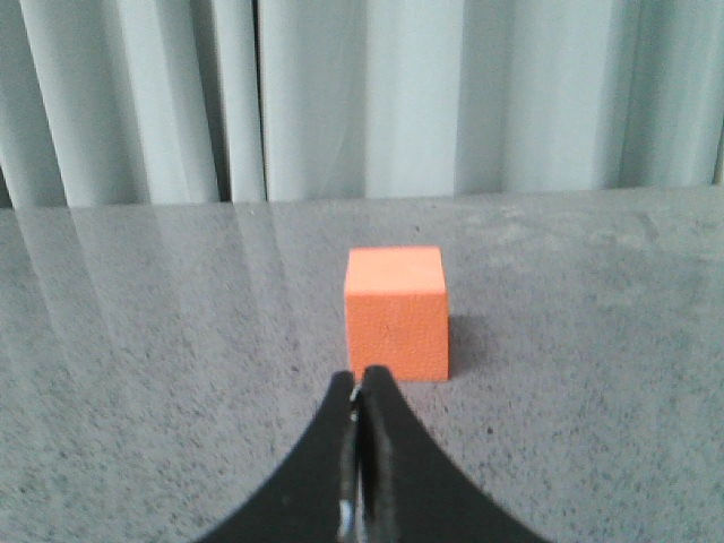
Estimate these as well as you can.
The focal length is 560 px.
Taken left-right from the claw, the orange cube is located 17 mm to the right.
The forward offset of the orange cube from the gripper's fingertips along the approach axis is 190 mm.
